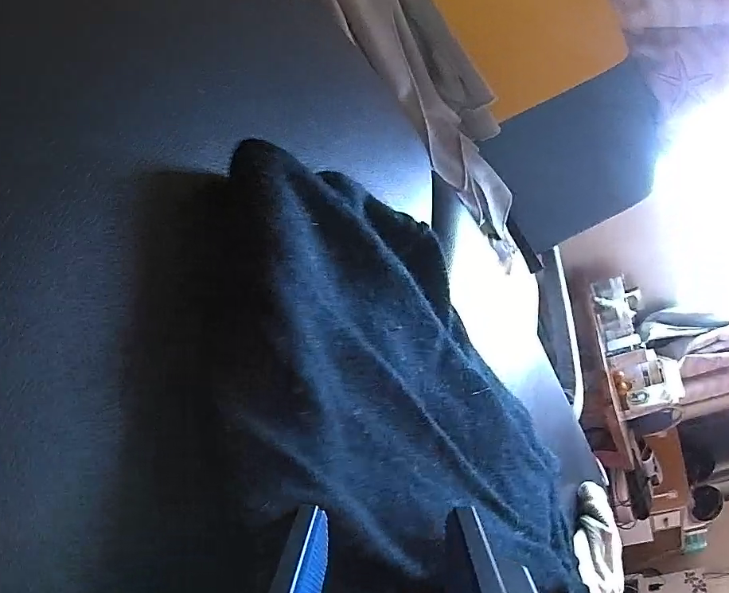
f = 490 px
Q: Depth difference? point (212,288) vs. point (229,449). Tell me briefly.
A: That's about 1.5 inches.
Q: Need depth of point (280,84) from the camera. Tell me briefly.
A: The camera is 10.5 inches from point (280,84).
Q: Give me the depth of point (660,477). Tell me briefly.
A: I'd estimate 74.1 inches.
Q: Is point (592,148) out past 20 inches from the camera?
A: yes
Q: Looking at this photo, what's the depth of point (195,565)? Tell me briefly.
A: Estimated at 4.8 inches.
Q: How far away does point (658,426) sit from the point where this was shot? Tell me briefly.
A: Close to 75.5 inches.
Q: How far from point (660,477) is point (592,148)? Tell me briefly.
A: Looks like 66.7 inches.
